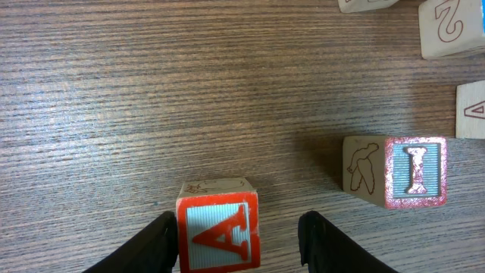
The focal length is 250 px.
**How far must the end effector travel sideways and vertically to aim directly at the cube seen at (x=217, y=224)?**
Left: 8 mm, then up: 6 mm.

